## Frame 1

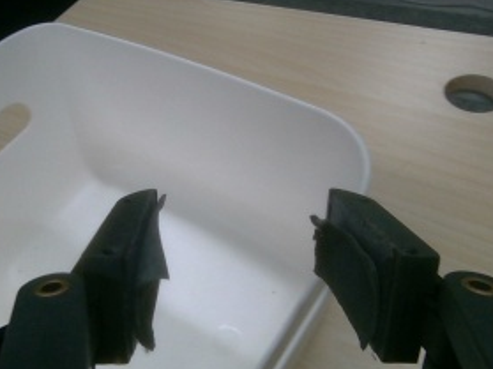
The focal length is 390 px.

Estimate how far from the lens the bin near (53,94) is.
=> 28.9 cm
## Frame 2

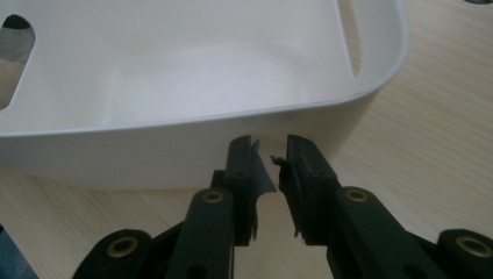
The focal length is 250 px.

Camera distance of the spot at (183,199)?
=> 23.2 cm
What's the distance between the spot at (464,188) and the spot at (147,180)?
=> 25.6 cm
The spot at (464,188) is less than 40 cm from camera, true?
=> Yes
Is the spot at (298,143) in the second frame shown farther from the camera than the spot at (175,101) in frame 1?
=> No
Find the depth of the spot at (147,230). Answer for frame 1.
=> 8.3 cm
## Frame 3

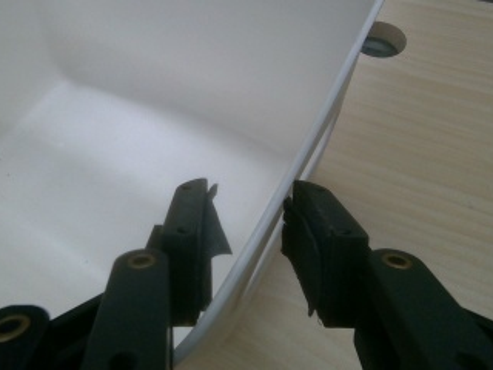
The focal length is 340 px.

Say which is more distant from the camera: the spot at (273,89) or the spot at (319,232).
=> The spot at (273,89)
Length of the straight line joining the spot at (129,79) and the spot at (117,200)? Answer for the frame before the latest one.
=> 13.9 cm
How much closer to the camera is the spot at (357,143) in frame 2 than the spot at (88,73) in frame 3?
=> 4.9 cm
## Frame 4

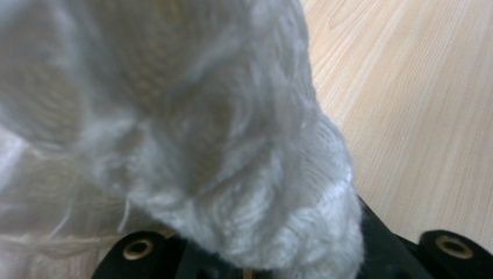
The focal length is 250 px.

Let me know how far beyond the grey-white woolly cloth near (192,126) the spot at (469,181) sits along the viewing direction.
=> 11.2 cm
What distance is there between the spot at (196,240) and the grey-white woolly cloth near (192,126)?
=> 2.8 cm
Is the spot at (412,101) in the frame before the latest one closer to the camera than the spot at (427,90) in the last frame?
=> No
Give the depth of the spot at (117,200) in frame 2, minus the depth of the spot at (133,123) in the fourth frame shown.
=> 17.6 cm
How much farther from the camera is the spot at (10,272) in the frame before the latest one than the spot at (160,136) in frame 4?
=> 14.7 cm
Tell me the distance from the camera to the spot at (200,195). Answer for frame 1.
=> 30.5 cm
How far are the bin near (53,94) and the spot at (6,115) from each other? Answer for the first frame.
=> 20.1 cm
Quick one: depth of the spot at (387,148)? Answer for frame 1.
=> 34.3 cm
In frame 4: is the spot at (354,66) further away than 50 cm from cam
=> No
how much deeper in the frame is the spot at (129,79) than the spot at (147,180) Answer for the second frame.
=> 9.8 cm
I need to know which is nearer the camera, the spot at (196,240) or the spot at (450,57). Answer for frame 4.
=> The spot at (196,240)
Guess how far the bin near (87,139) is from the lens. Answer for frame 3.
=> 26.2 cm
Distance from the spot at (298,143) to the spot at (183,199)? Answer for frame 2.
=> 16.7 cm
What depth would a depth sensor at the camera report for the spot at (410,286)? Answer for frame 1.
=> 7.4 cm
